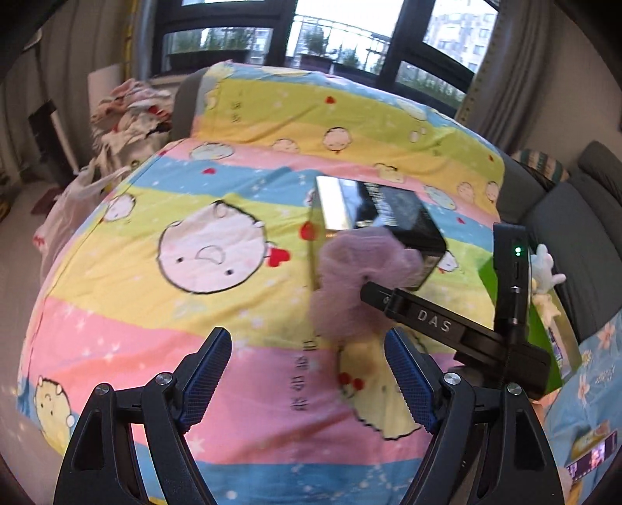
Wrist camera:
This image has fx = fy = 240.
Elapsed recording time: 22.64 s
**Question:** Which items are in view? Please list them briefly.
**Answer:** Bedding, a box, a mesh puff, gripper fingers, a window, curtains, a white plush toy and a phone.

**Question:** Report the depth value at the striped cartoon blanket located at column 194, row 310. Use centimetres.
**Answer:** 23.3

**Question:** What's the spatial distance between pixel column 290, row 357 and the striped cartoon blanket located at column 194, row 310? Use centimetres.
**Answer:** 11.3

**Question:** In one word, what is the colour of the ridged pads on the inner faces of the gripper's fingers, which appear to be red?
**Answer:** Blue

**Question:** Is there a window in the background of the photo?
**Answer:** Yes, there is.

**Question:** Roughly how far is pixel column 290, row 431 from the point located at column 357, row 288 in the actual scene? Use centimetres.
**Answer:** 14.0

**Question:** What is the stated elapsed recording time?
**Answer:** The elapsed recording time is 22.64 s.

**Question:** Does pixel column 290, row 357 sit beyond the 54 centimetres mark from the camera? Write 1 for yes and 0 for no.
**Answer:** 0

